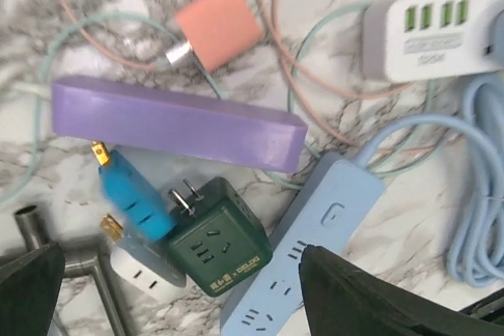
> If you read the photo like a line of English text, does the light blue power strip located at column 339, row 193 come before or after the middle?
after
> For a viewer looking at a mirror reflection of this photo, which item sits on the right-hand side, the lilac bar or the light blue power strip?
the lilac bar
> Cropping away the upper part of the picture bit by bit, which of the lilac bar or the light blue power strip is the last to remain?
the light blue power strip
